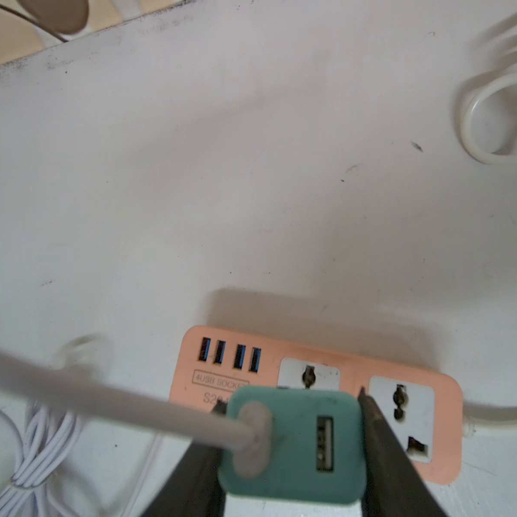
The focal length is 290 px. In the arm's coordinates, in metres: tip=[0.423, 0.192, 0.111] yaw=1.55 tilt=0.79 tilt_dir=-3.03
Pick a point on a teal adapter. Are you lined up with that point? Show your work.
Teal adapter: pixel (296, 447)
Going straight down, the gripper lands at: (289, 418)
Gap right in the image ~ 0.005 m
Gap up in the image ~ -0.003 m
Image right, in the arm's axes = (cos(yaw), sin(yaw)) = (cos(1.55), sin(1.55)) = (0.021, 1.000)
Image up, in the arm's axes = (-sin(yaw), cos(yaw)) = (-1.000, 0.021)
Move = gap right * image right + gap up * image up = 0.005 * (0.021, 1.000) + (-0.003) * (-1.000, 0.021) = (0.003, 0.005) m
New position = tip + move = (0.423, 0.192) + (0.003, 0.005) = (0.426, 0.197) m
Length of the move = sqrt(0.003**2 + 0.005**2) = 0.006 m
Lined up (within 0.02 m)? 0.006 < 0.02, so yes
